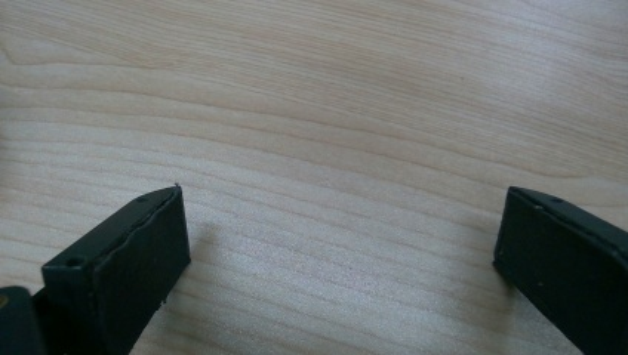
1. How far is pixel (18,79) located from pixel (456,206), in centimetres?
17.2
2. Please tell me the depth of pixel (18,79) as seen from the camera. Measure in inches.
5.0
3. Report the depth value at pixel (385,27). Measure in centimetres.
14.1
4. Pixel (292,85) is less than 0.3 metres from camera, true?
Yes
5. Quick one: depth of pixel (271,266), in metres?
0.095
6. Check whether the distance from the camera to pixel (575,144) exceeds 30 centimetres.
No
